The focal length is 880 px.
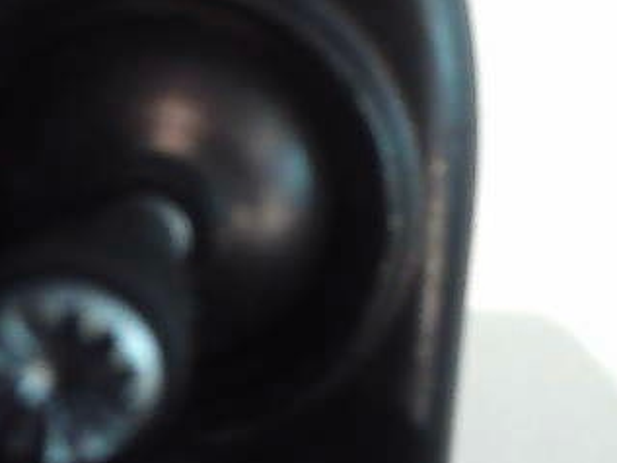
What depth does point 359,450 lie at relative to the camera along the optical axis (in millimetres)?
64

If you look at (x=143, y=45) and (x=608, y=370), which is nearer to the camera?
(x=143, y=45)

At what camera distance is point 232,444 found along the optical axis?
6.3cm

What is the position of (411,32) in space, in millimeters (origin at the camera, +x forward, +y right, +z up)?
(55, 6, 12)

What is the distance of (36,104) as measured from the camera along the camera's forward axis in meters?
0.060

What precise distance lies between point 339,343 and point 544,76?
5.4 cm

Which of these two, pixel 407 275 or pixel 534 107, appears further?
pixel 534 107

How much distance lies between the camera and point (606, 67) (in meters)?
0.100

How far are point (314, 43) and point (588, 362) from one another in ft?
0.249

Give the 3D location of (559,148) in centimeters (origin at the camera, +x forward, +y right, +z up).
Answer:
(10.4, 3.0, 1.0)

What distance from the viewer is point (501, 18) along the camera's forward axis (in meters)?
0.098

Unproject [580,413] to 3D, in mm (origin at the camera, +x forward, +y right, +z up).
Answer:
(119, 36, -24)

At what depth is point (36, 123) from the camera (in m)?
0.060

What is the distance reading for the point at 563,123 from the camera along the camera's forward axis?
0.103 meters

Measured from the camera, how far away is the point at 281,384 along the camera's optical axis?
0.062m

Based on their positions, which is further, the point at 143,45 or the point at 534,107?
the point at 534,107

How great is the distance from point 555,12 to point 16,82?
6.2 cm

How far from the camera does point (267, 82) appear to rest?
57 mm

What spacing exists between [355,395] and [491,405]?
61mm
